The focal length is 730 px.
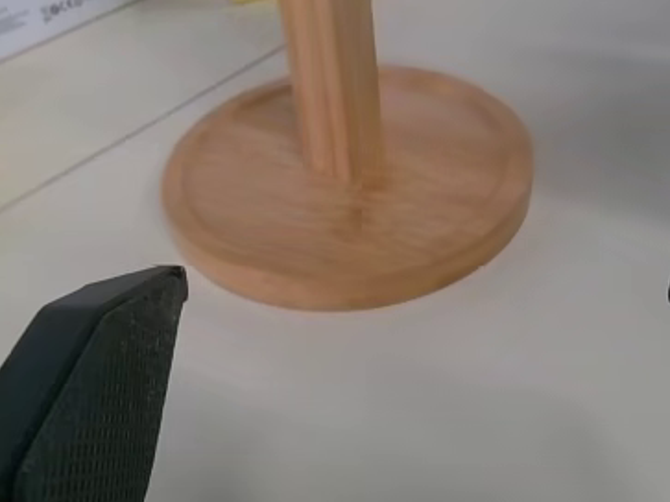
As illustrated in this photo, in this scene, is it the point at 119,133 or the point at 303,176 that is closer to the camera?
the point at 303,176

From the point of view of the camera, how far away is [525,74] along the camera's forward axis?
0.974 ft

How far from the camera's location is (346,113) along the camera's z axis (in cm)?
22.6

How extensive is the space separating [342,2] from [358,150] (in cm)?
5.0

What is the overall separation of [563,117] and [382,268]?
111mm

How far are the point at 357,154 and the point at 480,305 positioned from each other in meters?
0.07

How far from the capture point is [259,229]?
0.741ft

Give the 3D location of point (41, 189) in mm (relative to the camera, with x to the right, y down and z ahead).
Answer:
(-109, -23, 275)

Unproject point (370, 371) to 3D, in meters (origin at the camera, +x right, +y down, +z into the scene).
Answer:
(0.009, 0.032, 0.193)

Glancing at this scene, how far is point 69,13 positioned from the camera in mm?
379

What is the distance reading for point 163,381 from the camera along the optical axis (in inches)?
3.69

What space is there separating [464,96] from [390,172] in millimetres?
51

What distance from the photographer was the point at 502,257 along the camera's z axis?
21.9 cm

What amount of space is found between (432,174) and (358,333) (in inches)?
2.49

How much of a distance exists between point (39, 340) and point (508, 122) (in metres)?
0.21

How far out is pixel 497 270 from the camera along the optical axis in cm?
21.5

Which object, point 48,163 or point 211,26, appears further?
point 211,26

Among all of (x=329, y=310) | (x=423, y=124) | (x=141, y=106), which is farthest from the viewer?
(x=141, y=106)

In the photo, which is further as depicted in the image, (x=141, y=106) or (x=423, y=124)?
(x=141, y=106)

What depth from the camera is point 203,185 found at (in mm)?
247

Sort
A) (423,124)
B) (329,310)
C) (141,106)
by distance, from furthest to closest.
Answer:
(141,106), (423,124), (329,310)

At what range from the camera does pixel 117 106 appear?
31.7 cm

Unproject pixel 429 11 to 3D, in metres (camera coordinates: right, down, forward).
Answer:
(0.046, -0.116, 0.351)
